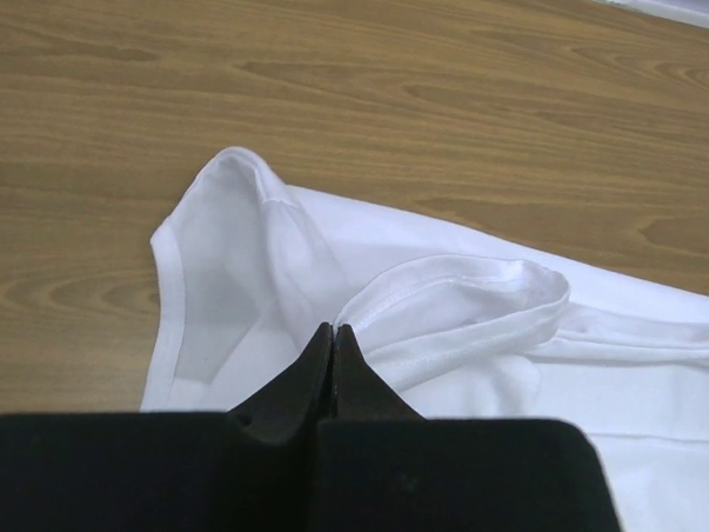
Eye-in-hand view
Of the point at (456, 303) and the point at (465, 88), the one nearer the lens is the point at (456, 303).
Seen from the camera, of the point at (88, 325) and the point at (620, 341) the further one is the point at (620, 341).
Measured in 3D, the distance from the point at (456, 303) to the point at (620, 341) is 5 in.
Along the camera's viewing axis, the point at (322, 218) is 12 in out.
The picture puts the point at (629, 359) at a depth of 12 in.
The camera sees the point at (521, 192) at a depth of 14 in.
